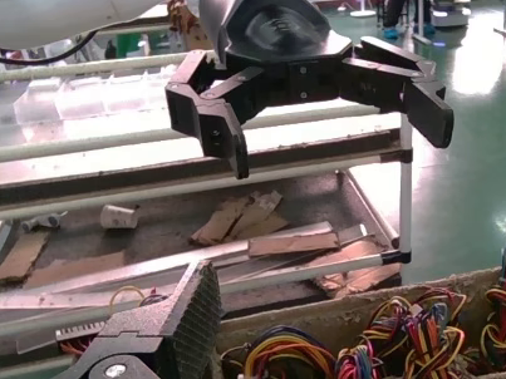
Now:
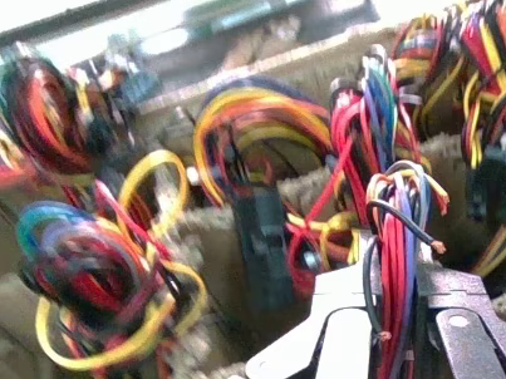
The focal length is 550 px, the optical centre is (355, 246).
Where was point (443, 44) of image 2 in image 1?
[397, 327]
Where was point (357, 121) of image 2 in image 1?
[351, 378]
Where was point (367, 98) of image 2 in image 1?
[357, 367]
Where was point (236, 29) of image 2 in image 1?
[226, 193]
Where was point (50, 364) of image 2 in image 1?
out of view
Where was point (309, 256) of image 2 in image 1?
out of view
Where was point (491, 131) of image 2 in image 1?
out of view
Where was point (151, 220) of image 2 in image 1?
out of view
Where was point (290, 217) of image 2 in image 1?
out of view
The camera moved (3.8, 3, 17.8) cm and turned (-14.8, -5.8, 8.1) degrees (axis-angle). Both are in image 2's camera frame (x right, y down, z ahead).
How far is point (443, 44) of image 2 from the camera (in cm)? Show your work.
Same point in image 1: (397, 327)
Lens distortion: small
Corrected for the turn = (397, 327) rotated by (14.8, 5.8, -8.1) degrees = (455, 174)
Parallax in y = 174 - 44 = 130 px
Pixels from centre = 174 - 246 = -72 px
Depth = (focal length * move down - pixels from centre * move ahead) / parallax = (550 * 3 - (-72) * 17.8) / 130 = (1650 - (-1281.6)) / 130 = 2931.6 / 130 = 22.6 cm
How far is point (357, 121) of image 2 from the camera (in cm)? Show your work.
Same point in image 1: (351, 378)
Lens distortion: small
Corrected for the turn = (351, 378) rotated by (14.8, 5.8, -8.1) degrees = (415, 230)
Parallax in y = 230 - 121 = 109 px
Pixels from centre = 230 - 246 = -16 px
Depth = (focal length * move down - pixels from centre * move ahead) / parallax = (550 * 3 - (-16) * 17.8) / 109 = (1650 - (-284.8)) / 109 = 1934.8 / 109 = 17.8 cm
